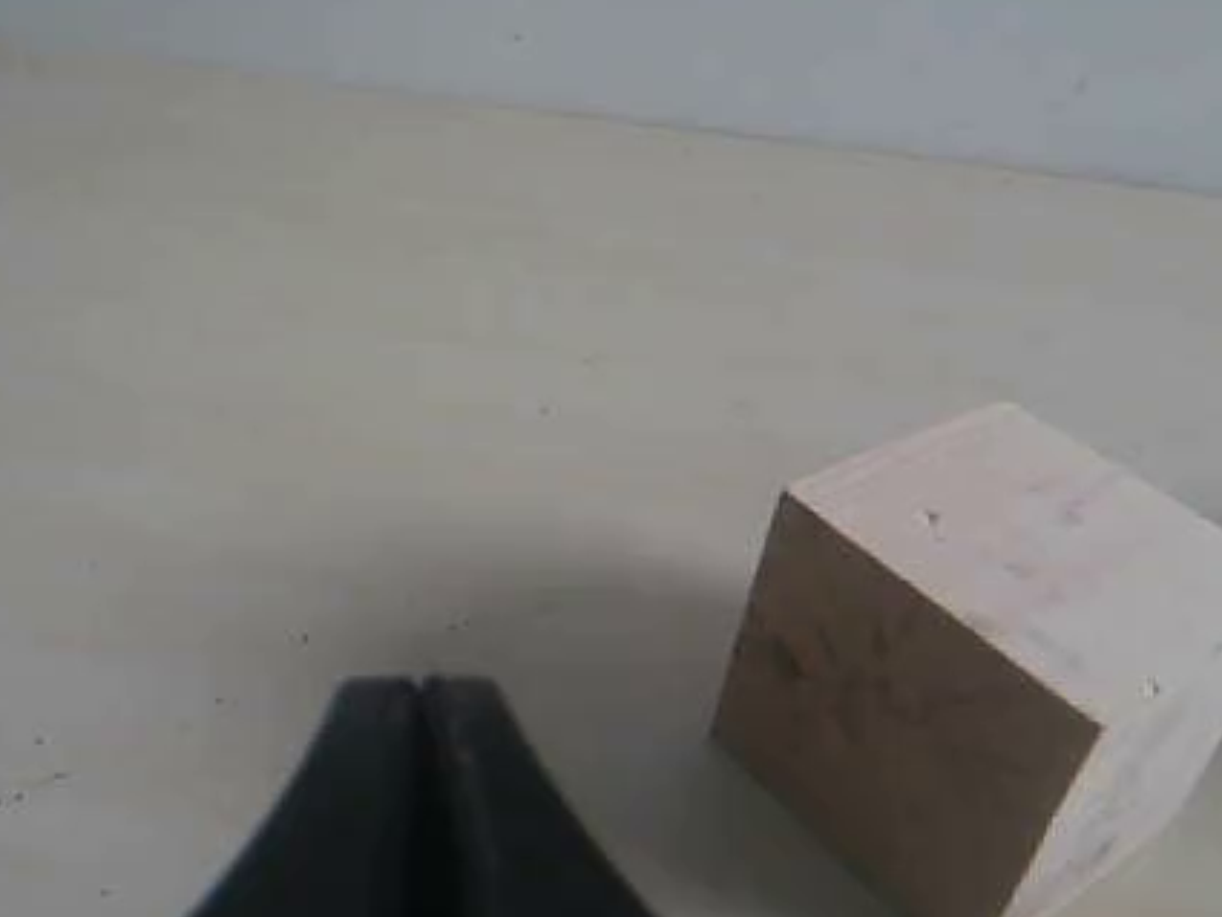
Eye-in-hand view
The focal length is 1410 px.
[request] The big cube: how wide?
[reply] 111mm
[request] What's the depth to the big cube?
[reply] 263mm
